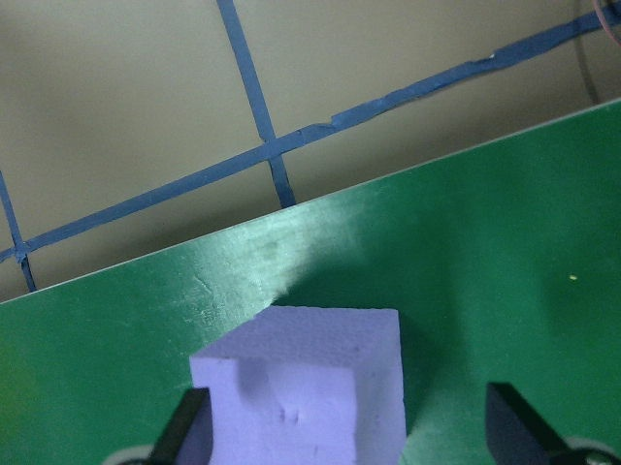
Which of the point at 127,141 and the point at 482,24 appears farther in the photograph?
the point at 127,141

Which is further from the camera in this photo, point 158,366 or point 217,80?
point 217,80

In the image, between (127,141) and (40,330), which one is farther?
(127,141)

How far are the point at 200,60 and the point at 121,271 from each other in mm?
140

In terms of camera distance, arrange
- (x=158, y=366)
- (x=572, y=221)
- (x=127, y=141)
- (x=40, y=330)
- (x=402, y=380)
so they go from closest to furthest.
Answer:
(x=572, y=221) → (x=402, y=380) → (x=158, y=366) → (x=40, y=330) → (x=127, y=141)

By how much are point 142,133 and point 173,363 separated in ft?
0.528

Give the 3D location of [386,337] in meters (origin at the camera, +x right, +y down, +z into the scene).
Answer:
(0.027, 0.040, 0.169)

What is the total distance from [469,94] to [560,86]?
0.135ft

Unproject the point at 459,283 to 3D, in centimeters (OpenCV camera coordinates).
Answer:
(5.6, 2.0, 17.5)

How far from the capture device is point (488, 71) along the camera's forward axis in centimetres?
22.3

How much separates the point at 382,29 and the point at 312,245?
12.7 cm

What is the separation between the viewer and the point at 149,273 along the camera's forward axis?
0.229 meters

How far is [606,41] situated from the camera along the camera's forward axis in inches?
7.99

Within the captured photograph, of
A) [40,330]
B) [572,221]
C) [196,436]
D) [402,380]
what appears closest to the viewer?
[196,436]

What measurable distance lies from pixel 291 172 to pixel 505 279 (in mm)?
142

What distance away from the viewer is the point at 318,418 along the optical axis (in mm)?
144

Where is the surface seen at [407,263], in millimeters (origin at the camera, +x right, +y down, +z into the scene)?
(37, 13, 181)

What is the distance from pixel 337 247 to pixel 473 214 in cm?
5.6

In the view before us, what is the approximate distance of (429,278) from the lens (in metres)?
0.179

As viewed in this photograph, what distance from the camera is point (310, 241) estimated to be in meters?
0.195

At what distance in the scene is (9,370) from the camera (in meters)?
0.282

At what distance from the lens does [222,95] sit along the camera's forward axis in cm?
27.9

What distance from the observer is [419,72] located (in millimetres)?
234
